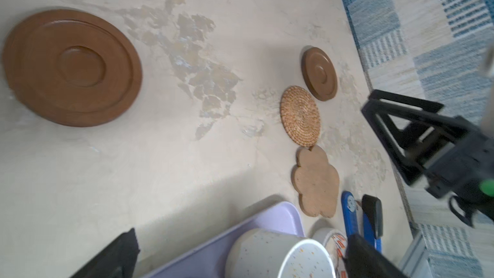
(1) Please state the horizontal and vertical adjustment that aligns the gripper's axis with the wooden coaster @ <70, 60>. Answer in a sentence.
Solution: To line the gripper up with the wooden coaster @ <70, 60>, it should move 16.2 centimeters left and 4.3 centimeters up.
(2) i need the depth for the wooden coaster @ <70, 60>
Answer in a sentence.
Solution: The range from the camera to the wooden coaster @ <70, 60> is 21.1 centimeters.
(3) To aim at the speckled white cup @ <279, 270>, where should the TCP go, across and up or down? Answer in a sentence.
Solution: Aligning the claw with the speckled white cup @ <279, 270> in the gripper's frame takes 3.6 centimeters right and 10.6 centimeters down.
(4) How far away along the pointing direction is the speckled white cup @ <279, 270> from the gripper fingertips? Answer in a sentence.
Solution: To be level with the speckled white cup @ <279, 270>, the gripper must still advance 5.3 centimeters.
